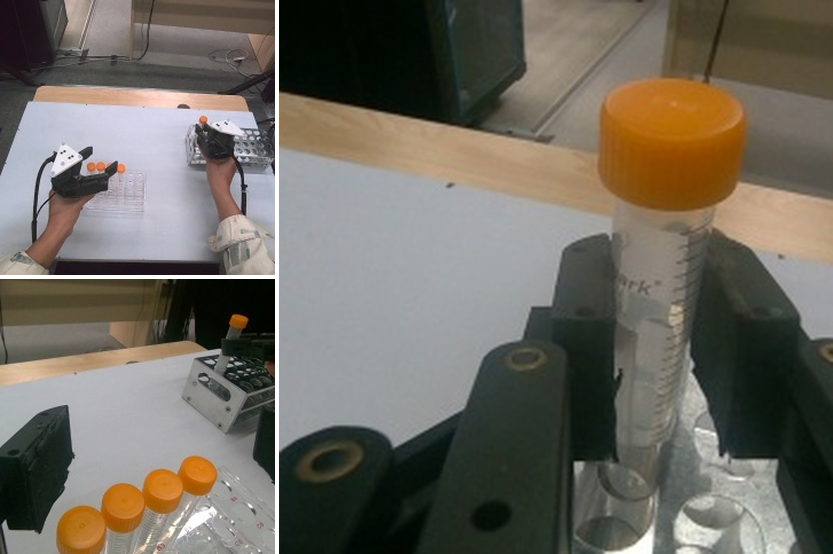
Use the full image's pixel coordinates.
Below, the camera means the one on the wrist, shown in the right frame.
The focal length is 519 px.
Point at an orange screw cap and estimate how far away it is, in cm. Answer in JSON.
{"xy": [672, 136], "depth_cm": 6.0}
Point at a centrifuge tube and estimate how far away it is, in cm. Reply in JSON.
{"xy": [660, 274], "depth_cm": 7.6}
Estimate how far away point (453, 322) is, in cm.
23.9
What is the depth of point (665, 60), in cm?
137.2
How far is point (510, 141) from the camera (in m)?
0.40
